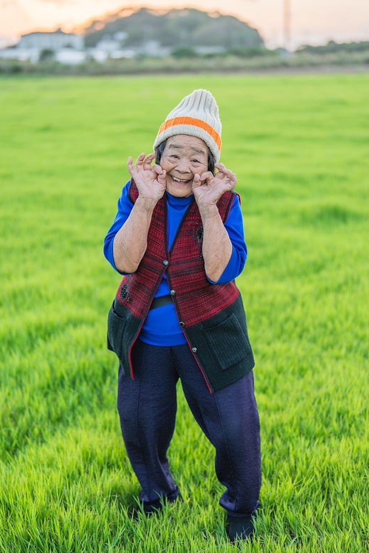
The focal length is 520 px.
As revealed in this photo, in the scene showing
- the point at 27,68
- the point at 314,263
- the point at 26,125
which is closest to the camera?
the point at 314,263

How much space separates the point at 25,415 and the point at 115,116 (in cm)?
1494

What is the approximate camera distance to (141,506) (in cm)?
232

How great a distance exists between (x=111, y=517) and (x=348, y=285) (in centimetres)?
310

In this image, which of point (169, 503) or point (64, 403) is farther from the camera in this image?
point (64, 403)

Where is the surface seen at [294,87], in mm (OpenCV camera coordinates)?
(5069, -8704, 23730)

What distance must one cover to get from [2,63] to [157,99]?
2773cm

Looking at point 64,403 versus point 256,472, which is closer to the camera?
point 256,472

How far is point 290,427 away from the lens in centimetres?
281

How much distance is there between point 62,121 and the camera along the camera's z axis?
16.2 m

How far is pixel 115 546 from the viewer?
2.12 m

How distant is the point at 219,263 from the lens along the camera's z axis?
1857mm

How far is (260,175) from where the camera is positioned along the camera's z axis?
875cm

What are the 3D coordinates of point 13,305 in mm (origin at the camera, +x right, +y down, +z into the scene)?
(-1440, 243, 4414)

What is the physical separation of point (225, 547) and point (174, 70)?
138 feet

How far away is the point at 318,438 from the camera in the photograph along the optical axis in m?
2.72

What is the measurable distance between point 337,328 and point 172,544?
2.26 metres

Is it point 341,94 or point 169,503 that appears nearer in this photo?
point 169,503

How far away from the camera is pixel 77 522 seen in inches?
86.6

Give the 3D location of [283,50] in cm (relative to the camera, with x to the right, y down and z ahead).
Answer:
(1030, -2363, 5371)

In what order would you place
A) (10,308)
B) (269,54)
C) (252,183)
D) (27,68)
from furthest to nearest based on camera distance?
(269,54)
(27,68)
(252,183)
(10,308)

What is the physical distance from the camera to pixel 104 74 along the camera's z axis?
4139cm

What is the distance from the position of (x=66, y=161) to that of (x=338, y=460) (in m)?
9.24
